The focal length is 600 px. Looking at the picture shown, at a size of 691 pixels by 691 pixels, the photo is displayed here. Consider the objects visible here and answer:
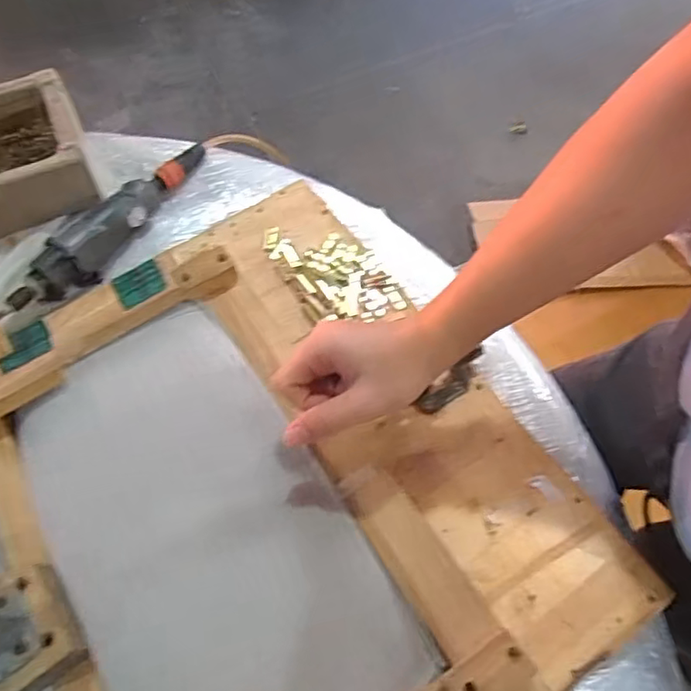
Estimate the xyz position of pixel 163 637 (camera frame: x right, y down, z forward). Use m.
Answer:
(-0.125, 0.200, 0.416)

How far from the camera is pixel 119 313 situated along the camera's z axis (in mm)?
547

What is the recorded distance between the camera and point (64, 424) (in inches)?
19.56

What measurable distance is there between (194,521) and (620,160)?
38.4 cm

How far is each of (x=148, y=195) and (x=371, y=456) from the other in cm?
39.3

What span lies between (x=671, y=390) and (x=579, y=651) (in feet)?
0.759

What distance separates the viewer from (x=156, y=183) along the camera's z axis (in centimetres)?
69.0

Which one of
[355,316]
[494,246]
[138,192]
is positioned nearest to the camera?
[494,246]

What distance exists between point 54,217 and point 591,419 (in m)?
0.634

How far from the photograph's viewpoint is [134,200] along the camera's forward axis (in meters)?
0.669

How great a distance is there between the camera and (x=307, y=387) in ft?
1.451

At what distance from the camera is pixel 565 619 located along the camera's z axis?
49.3 cm

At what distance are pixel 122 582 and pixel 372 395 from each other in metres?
0.222

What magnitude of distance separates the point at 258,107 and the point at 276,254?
1.517 m

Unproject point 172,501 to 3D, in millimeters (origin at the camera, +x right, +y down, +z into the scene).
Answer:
(-135, 121, 466)

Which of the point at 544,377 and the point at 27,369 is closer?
the point at 27,369

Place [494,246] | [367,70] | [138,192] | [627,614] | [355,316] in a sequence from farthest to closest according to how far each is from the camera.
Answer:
[367,70] → [138,192] → [355,316] → [627,614] → [494,246]

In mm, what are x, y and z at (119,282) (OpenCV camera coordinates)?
(-223, -62, 576)

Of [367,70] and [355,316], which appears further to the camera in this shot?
[367,70]

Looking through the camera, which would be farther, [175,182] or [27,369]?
[175,182]

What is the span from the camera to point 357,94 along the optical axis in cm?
198.8

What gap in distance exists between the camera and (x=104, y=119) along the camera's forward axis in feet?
6.561

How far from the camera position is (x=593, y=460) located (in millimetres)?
582
